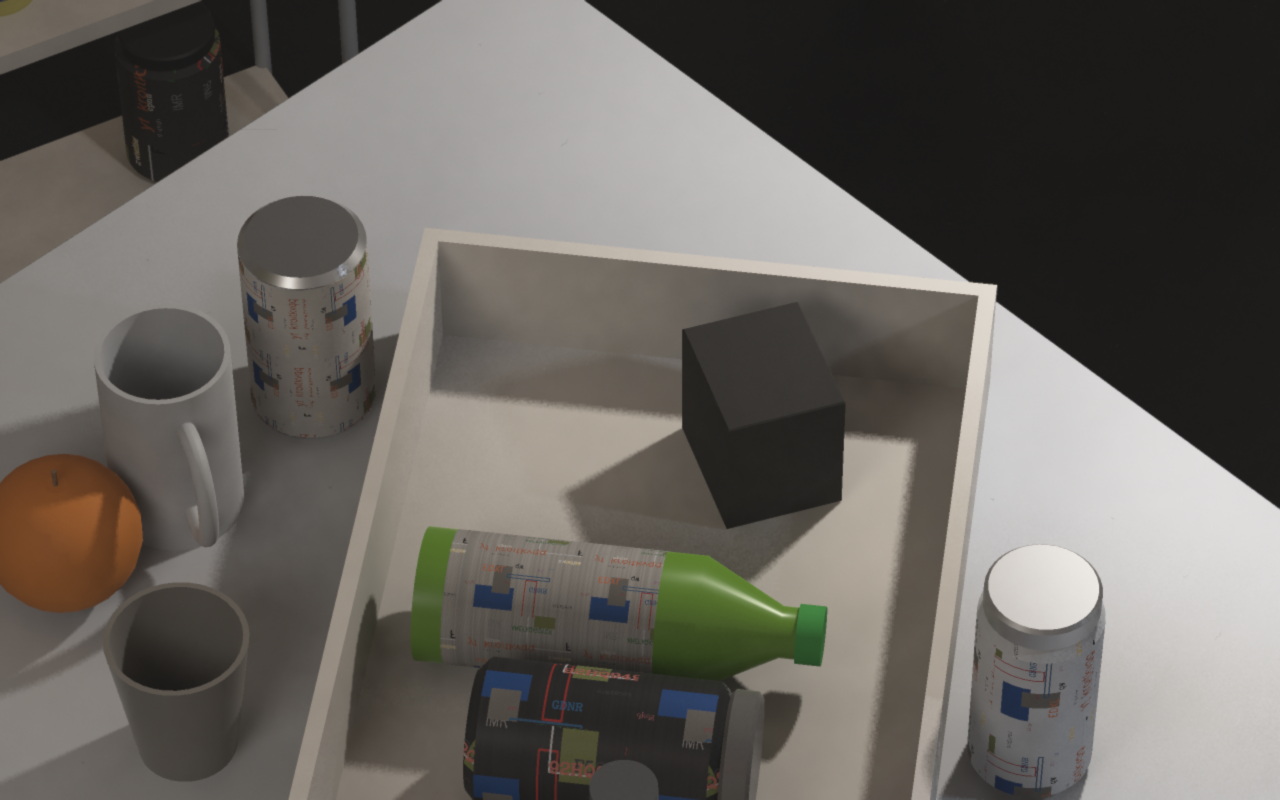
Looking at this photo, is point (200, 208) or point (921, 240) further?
point (921, 240)

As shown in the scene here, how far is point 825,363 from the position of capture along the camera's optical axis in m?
2.540

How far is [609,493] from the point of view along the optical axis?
2583 millimetres

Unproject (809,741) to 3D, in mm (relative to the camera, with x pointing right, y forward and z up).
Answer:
(84, 2474, -169)

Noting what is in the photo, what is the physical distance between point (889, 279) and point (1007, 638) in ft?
0.926

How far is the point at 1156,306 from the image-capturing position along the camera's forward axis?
393.3cm

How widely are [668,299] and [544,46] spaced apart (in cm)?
25.5

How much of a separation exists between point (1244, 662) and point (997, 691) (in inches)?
6.85

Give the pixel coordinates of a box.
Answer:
(762,415)

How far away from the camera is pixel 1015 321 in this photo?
2.667 meters

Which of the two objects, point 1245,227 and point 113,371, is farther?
point 1245,227

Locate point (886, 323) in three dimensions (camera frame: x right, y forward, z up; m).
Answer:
(0.128, 2.603, 0.040)

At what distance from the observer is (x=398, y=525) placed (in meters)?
2.568

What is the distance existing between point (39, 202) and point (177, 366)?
146.3 cm

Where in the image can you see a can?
(307, 316)

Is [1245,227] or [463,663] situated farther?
[1245,227]

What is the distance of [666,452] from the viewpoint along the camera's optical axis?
8.537 feet

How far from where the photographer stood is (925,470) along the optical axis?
259.3 cm

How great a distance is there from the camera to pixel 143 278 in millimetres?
2691
